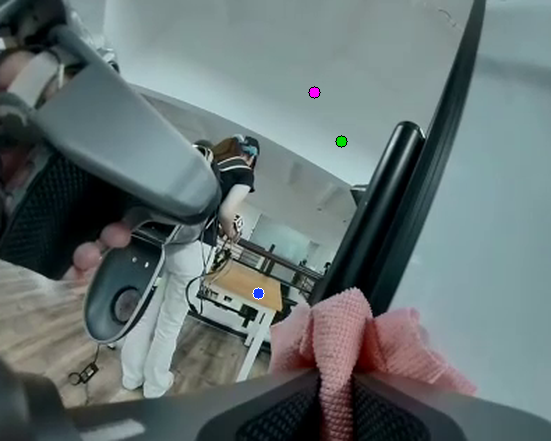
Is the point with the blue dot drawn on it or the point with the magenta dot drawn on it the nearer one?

the point with the blue dot drawn on it

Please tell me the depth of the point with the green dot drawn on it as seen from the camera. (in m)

2.55 meters or so.

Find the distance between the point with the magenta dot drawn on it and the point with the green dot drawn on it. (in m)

My estimate is 0.78 meters.

